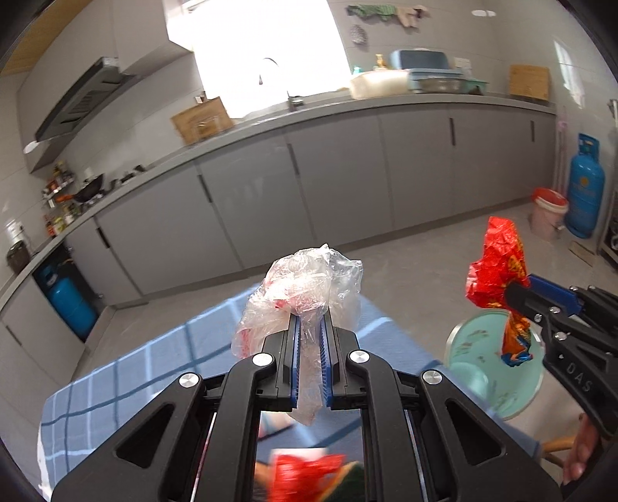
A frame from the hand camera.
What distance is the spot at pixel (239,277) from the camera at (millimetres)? I'd estimate 1328 millimetres.
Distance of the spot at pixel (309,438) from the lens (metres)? Approximately 0.213 metres.
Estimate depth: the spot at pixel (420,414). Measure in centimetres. Approximately 5.5 centimetres.
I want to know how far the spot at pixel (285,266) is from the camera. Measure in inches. Its depth is about 5.4 inches.
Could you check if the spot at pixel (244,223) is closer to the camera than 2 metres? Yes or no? yes
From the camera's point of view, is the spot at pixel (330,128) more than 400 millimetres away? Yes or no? yes
